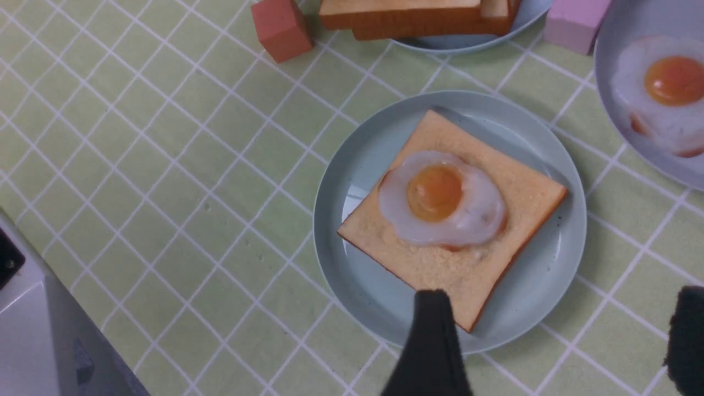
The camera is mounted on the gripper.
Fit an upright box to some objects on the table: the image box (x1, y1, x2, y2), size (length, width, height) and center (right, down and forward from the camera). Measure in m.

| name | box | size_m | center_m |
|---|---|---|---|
| gray plate | [314, 91, 586, 353] | [0.185, 0.181, 0.017] | [0.064, 0.012, 0.355] |

